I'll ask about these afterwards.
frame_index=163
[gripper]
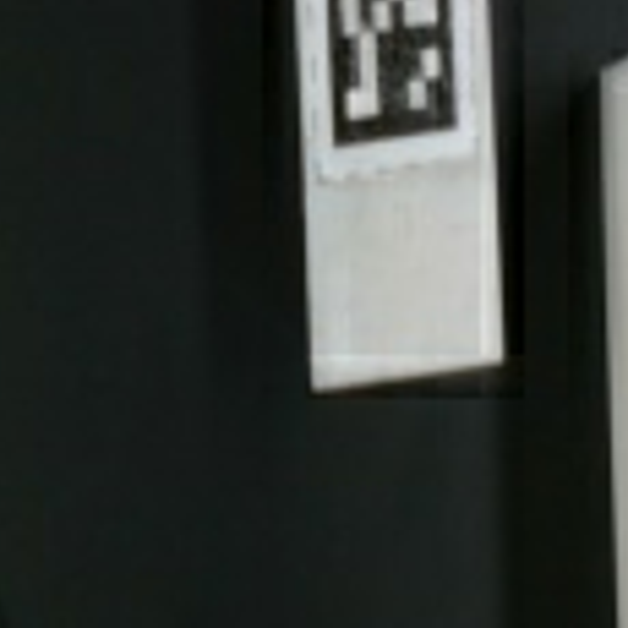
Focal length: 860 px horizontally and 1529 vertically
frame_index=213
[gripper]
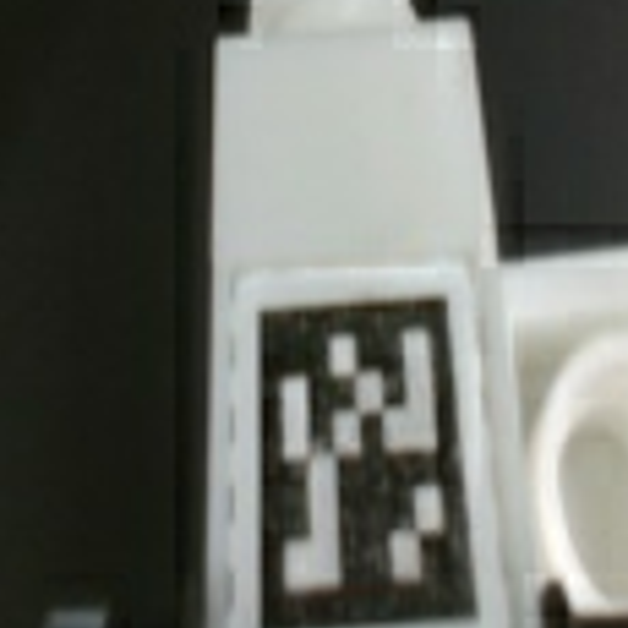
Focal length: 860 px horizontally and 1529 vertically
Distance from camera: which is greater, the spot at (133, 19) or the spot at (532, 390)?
the spot at (133, 19)
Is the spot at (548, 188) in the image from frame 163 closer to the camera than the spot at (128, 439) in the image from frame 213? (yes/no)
yes
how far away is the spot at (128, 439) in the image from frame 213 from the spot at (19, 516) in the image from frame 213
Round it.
around 1 in
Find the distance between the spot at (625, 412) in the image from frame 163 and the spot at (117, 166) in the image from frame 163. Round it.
around 4 in
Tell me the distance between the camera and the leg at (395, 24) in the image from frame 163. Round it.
around 5 in
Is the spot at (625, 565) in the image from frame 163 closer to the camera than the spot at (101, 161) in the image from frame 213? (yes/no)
yes
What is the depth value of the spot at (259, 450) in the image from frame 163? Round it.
around 7 in
